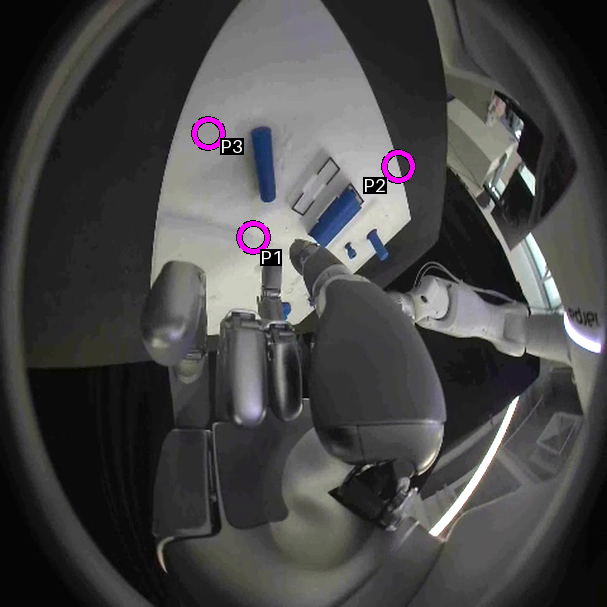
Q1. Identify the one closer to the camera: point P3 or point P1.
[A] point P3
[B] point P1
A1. A

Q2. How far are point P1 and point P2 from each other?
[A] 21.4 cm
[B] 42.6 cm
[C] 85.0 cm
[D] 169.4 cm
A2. A

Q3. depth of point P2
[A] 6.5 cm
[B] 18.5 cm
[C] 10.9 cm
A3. B

